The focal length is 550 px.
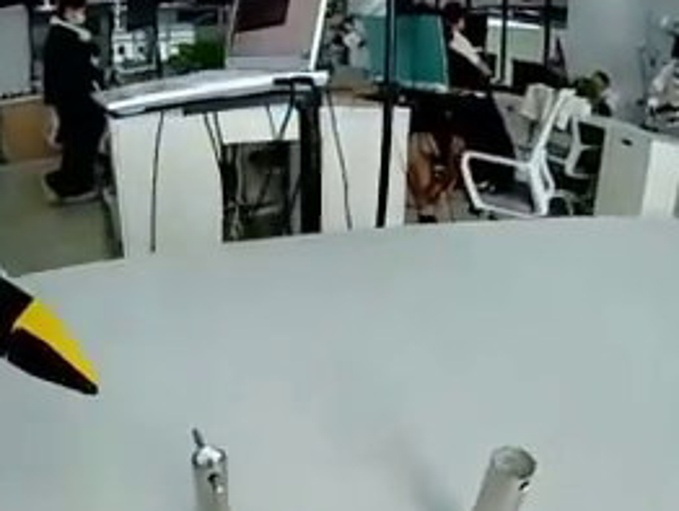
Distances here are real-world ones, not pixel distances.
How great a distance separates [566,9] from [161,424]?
239.32 inches

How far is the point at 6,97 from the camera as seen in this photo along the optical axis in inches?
171.76

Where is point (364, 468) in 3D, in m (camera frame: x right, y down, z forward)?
(0.016, 0.113, 0.282)

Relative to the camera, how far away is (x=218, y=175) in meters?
1.94

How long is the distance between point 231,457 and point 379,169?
6.160 ft

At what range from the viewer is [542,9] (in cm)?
514.6

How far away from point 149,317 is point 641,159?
3.25 m

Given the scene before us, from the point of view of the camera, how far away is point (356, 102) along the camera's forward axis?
83.31 inches

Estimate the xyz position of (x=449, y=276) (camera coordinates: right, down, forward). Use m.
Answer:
(0.111, 0.018, 0.548)

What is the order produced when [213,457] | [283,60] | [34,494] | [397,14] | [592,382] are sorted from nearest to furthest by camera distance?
[213,457] → [34,494] → [592,382] → [283,60] → [397,14]

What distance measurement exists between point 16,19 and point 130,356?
5.34 metres

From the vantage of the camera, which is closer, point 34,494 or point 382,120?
point 34,494

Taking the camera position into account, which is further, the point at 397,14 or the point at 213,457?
the point at 397,14

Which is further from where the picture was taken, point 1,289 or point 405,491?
point 405,491

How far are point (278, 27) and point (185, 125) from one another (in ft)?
4.01

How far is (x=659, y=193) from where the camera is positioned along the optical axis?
2987mm

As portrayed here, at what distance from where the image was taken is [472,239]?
2.182ft

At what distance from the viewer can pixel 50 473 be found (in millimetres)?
250

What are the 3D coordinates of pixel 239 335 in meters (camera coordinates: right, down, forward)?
(-0.075, 0.061, 0.408)

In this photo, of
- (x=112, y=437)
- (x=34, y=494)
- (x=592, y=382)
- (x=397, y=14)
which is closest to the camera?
(x=34, y=494)

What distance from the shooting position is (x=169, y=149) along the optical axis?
74.17 inches

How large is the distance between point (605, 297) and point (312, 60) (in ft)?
1.38

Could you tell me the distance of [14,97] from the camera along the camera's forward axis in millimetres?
4377
